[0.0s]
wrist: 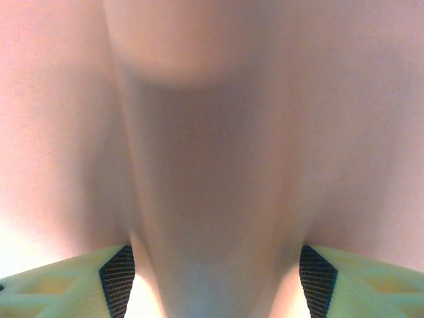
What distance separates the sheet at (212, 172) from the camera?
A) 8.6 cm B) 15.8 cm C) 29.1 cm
A
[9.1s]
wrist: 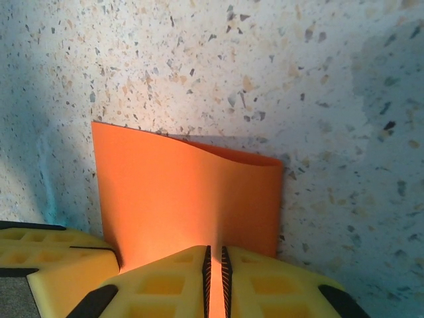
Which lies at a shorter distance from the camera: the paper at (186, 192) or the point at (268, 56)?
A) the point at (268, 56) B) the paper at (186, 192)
A
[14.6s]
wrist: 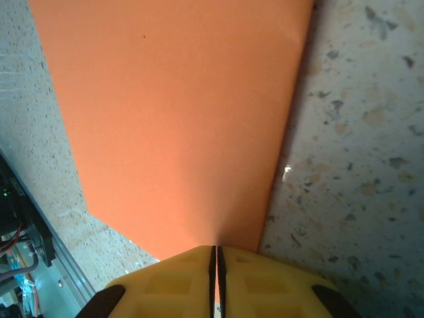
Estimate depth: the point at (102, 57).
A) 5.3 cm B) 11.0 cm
B
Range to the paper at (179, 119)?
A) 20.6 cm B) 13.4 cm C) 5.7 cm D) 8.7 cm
D
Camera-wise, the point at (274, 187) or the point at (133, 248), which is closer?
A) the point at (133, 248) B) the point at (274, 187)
B
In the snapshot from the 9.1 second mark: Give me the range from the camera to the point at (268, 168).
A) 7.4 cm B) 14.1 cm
A
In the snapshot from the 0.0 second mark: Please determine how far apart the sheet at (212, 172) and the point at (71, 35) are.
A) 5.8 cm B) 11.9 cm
A
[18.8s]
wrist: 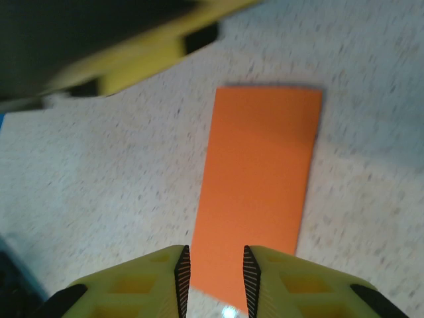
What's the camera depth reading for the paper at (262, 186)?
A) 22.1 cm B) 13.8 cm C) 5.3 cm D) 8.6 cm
A
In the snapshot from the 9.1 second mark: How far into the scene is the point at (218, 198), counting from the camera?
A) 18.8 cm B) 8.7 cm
B
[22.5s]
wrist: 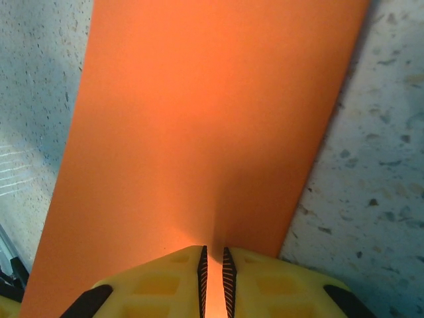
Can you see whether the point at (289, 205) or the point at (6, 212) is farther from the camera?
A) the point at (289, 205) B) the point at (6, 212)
B
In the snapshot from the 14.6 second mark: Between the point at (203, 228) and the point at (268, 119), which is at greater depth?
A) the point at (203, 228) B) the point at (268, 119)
A
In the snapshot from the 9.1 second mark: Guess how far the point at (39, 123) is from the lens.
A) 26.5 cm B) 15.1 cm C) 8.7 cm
B
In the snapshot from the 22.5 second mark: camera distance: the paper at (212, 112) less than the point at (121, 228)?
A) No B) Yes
B
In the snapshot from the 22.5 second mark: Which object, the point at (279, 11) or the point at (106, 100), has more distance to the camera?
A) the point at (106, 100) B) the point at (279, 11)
A
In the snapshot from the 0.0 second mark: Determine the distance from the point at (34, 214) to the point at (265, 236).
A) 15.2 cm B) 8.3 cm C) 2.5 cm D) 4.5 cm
B
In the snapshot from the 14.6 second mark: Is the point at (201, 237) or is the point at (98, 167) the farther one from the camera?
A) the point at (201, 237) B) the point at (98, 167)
B
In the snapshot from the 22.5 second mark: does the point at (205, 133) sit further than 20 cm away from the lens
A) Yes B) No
B
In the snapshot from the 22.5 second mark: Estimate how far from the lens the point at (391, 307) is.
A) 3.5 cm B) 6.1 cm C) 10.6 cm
B
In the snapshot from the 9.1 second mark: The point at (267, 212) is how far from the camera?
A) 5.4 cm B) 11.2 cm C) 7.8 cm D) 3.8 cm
C
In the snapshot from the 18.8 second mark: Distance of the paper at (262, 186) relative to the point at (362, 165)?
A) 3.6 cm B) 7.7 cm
B
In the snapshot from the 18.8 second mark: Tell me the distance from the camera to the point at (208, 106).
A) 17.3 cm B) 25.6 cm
B
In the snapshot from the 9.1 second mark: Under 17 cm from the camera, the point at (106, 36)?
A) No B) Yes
B
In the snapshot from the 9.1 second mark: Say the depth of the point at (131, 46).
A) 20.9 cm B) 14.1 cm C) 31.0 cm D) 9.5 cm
D
